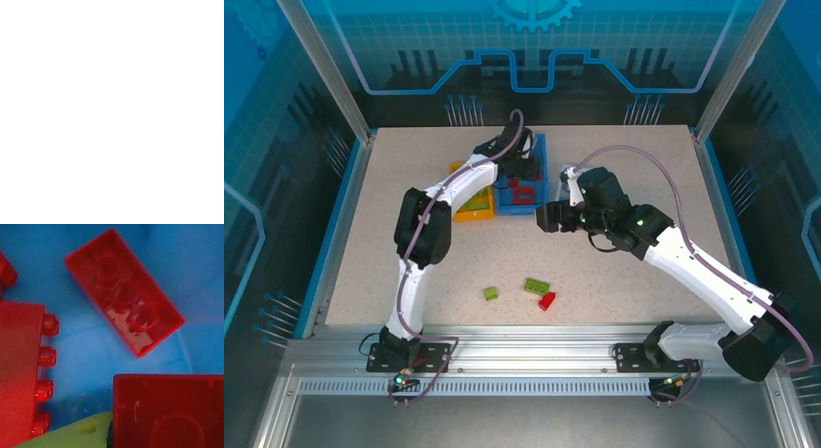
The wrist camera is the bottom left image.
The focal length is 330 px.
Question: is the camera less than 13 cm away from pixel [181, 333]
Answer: No

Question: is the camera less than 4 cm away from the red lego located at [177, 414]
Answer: No

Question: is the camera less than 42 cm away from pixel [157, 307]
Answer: Yes

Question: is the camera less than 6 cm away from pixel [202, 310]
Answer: No

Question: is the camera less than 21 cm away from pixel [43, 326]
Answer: Yes

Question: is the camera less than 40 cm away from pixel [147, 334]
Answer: Yes

